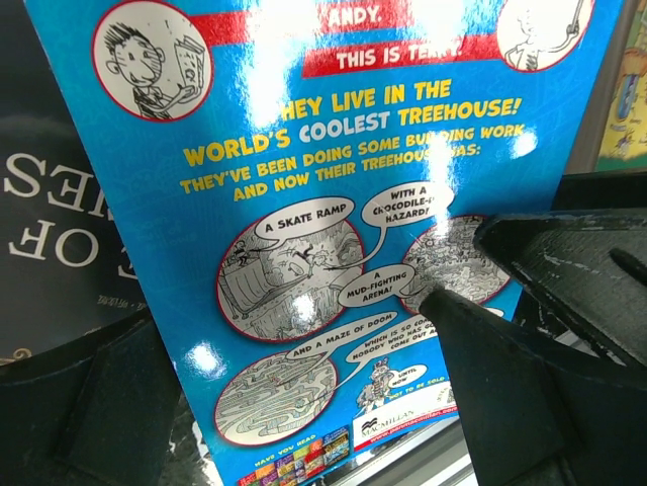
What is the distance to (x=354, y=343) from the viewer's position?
0.461 feet

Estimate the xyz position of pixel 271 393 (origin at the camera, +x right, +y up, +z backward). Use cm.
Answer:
(-1.9, -5.2, -13.8)

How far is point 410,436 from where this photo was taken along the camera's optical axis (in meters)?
0.24

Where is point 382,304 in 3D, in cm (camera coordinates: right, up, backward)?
(2.0, -2.0, -13.5)

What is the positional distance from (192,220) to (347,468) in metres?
0.20

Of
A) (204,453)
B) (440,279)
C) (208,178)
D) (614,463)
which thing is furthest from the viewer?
(204,453)

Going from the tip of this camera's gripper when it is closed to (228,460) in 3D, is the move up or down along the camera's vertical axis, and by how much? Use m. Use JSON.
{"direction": "down", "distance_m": 0.062}

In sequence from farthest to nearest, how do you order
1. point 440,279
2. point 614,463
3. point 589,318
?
point 440,279, point 589,318, point 614,463

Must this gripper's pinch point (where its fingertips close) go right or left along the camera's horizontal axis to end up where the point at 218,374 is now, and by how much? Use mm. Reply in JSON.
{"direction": "left", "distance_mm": 31}

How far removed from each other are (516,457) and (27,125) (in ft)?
0.58

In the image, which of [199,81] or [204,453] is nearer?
[199,81]

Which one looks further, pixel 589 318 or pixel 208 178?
pixel 589 318

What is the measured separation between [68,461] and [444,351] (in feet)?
0.36

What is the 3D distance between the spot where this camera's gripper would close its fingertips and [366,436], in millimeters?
75

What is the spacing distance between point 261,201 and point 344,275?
38 mm

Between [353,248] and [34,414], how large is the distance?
0.270 ft

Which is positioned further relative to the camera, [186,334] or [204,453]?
[204,453]

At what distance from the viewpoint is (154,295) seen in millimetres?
102

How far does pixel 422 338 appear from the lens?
0.504 feet

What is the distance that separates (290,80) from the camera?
86 mm

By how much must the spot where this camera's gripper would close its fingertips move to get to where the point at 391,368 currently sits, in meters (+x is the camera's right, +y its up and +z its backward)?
(0.029, -0.029, -0.008)

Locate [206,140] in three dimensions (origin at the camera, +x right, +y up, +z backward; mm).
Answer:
(-26, 23, -87)

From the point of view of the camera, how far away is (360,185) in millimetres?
107

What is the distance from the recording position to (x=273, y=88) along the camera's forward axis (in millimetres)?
85

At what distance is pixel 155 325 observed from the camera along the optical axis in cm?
10.5

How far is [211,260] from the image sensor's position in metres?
0.10
